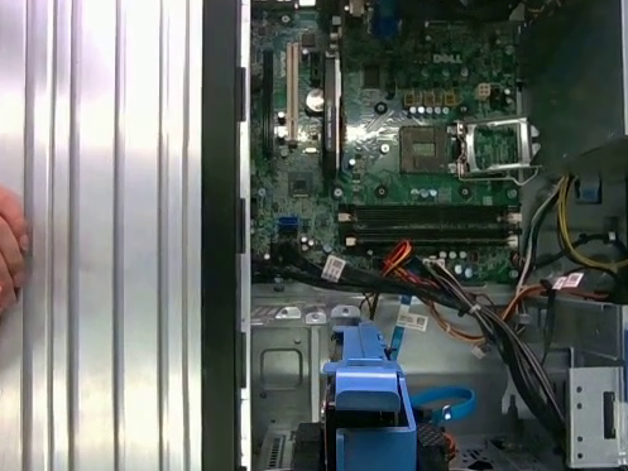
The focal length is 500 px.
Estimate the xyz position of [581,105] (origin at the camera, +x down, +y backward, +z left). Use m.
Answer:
(-0.094, -0.356, -0.194)

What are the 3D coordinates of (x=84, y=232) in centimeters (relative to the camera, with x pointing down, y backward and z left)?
(-0.2, -45.4, 20.5)

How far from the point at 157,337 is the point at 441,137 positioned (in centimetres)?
30.9

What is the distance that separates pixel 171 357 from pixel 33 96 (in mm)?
266

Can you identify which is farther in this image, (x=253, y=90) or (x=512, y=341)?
(x=253, y=90)

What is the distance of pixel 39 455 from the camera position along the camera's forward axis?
44.0 cm

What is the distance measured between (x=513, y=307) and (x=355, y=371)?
324 mm

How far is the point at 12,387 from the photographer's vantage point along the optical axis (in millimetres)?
444

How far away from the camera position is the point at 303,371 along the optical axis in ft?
1.45

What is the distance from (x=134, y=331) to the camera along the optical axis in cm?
44.9

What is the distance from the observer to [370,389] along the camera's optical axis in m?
0.13

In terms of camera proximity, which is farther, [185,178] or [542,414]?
[185,178]

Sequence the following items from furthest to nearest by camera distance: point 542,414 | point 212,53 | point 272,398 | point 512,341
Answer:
point 272,398 → point 512,341 → point 542,414 → point 212,53

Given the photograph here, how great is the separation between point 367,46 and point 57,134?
0.29 m

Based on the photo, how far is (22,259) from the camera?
44.1cm

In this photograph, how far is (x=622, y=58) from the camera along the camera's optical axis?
31.2 cm

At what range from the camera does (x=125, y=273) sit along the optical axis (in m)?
0.45

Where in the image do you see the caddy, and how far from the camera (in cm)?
[374, 451], 12.7 cm
